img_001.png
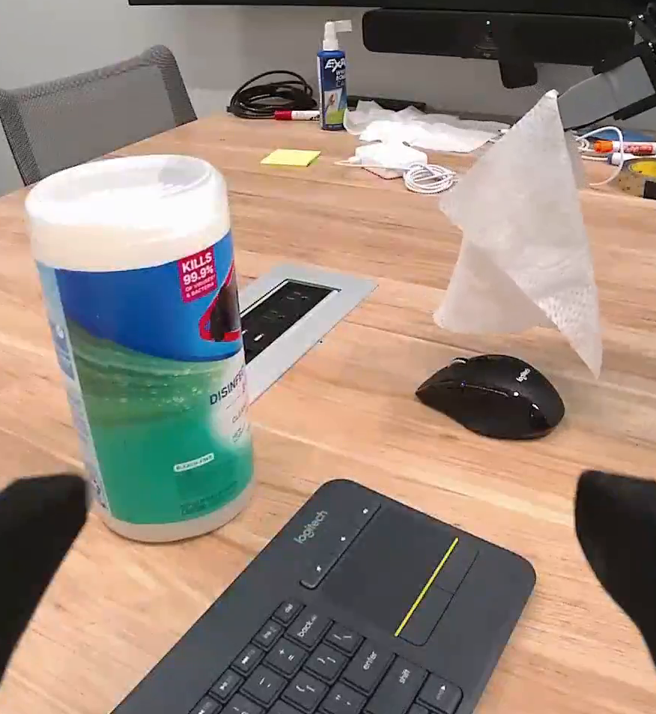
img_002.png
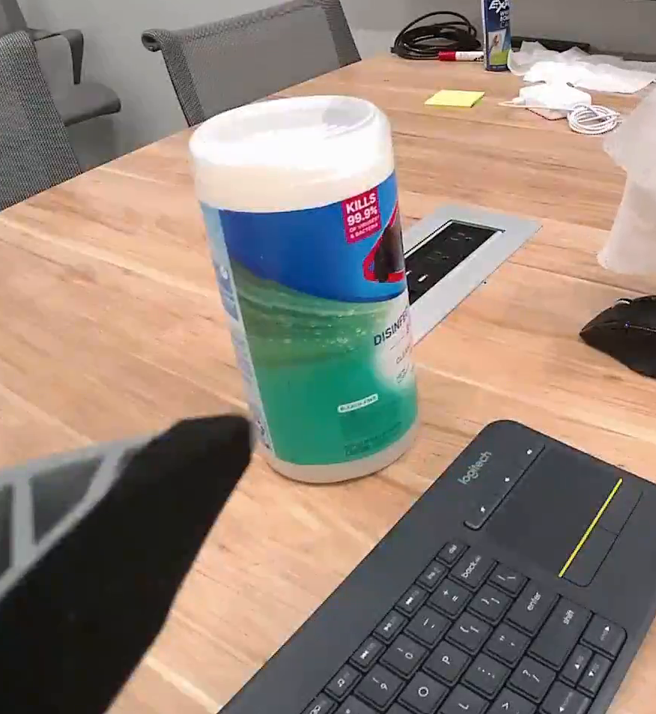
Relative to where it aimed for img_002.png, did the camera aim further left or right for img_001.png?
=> Right
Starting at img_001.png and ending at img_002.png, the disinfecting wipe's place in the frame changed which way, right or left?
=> Right
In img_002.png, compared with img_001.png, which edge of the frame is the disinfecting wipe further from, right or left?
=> Left
